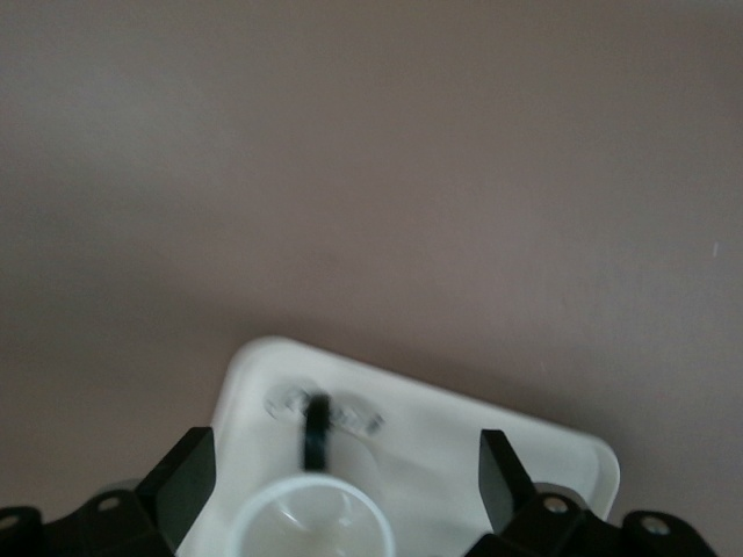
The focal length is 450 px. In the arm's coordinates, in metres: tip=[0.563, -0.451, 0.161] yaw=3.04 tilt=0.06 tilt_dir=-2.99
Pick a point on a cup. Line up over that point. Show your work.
Cup: at (293, 530)
Where the gripper would land: (347, 352)
Gap right in the picture ≈ -0.038 m
Gap up in the picture ≈ -0.106 m
Picture right, in the arm's axes = (cos(yaw), sin(yaw)) = (cos(3.04), sin(3.04)) = (-0.995, 0.101)
Picture up, in the arm's axes = (-sin(yaw), cos(yaw)) = (-0.101, -0.995)
Move = gap right × picture right + gap up × picture up = -0.038 × (-0.995, 0.101) + (-0.106) × (-0.101, -0.995) = (0.049, 0.102) m
Target = tip + move = (0.563, -0.451) + (0.049, 0.102) = (0.612, -0.349) m
Distance to move = √(0.049² + 0.102²) = 0.113 m
Lined up before moving (within 0.02 m)? 0.113 ≥ 0.02, so no
